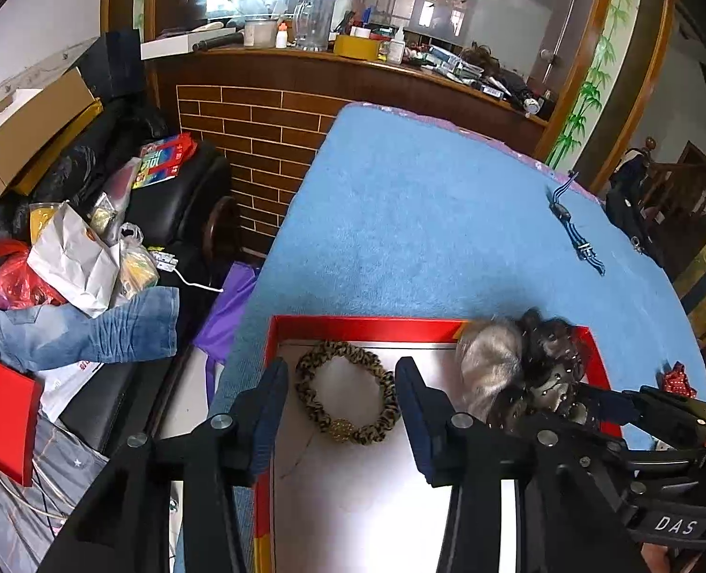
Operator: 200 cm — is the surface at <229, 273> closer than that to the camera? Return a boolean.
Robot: True
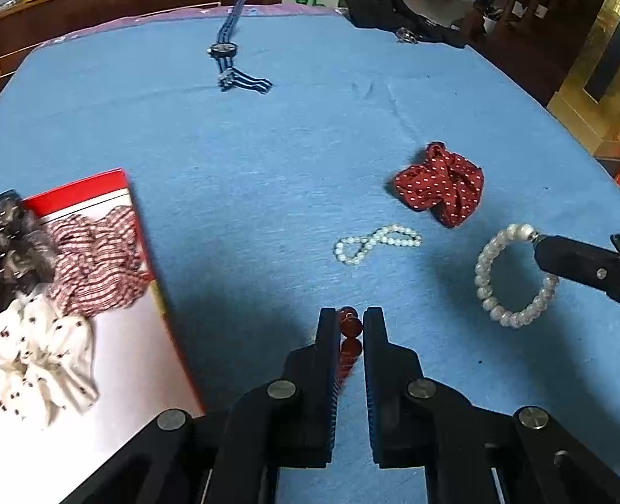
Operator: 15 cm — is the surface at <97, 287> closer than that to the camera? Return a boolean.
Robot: False
